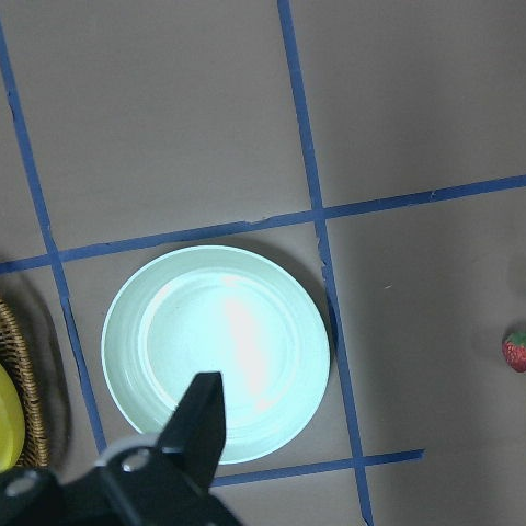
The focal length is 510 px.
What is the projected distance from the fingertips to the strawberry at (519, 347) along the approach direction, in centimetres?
26.7 centimetres.
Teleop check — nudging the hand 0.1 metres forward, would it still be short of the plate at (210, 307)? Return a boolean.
True
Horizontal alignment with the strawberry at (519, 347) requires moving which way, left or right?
Right.
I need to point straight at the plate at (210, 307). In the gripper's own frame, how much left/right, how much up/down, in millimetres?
132 millimetres to the left, 63 millimetres down.
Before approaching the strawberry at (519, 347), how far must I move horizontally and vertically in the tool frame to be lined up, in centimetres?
13.6 centimetres to the right, 9.1 centimetres down.
